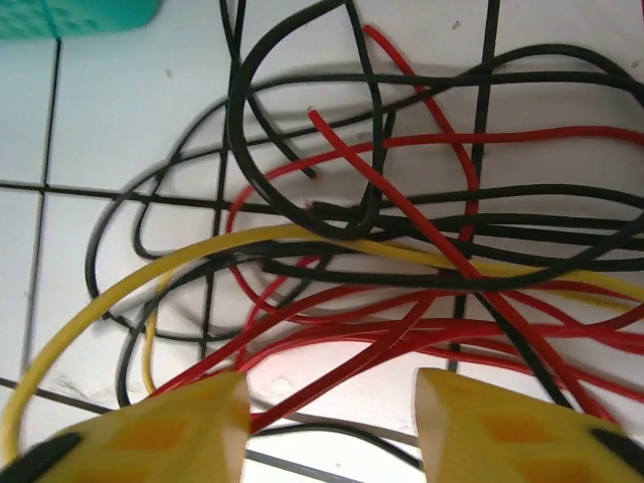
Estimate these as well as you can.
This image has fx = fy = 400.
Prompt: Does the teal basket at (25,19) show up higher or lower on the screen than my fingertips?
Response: In the frame, the teal basket at (25,19) appears higher than the fingertips.

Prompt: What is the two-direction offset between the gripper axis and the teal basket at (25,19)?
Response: Move the gripper 12.4cm left and 8.3cm up.

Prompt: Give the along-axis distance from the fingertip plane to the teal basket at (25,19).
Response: 11.8cm or so.

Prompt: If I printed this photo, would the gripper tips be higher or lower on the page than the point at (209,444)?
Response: The gripper tips are higher in the photo.

